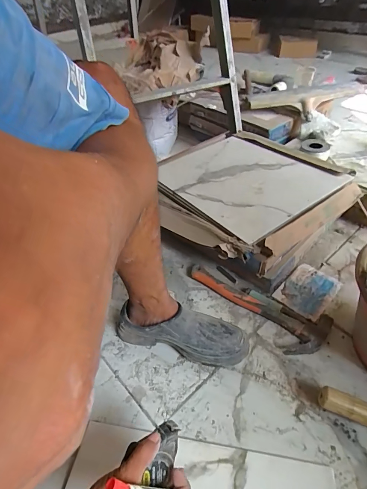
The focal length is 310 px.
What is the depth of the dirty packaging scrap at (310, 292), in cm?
72.6
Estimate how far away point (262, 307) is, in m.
0.68
